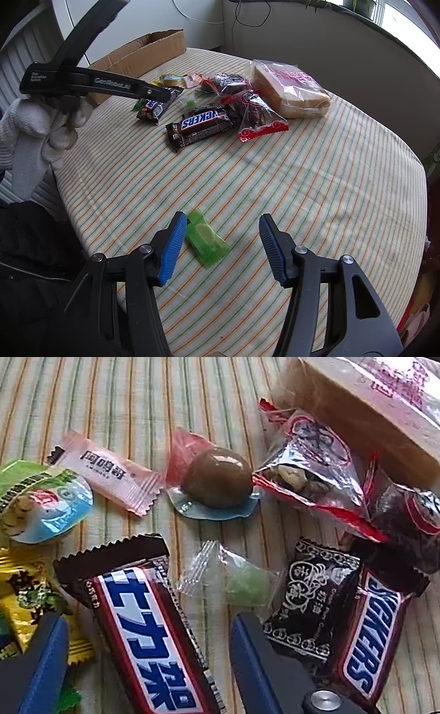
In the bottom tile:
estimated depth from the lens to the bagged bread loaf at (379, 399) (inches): 7.0
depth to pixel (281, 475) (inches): 5.8
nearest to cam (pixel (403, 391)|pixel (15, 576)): pixel (15, 576)
